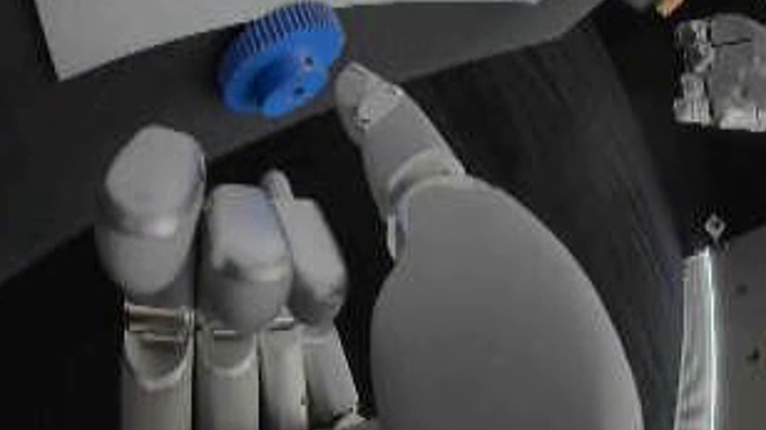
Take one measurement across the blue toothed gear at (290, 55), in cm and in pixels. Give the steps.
Actual size ≈ 5.6 cm
Endpoints: (222, 93), (339, 28)
Apparent size = √((339 - 222)² + (93 - 28)²) = 134 px
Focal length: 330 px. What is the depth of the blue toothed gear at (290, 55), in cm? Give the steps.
Depth = focal length · actual size / apparent size = 330 · 5.6 / 134 = 13.8 cm
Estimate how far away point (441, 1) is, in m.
0.200
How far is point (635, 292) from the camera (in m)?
1.163
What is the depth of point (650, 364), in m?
1.110
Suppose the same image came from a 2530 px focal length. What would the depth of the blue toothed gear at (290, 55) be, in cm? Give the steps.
Depth = focal length · actual size / apparent size = 2530 · 5.6 / 134 = 105.7 cm
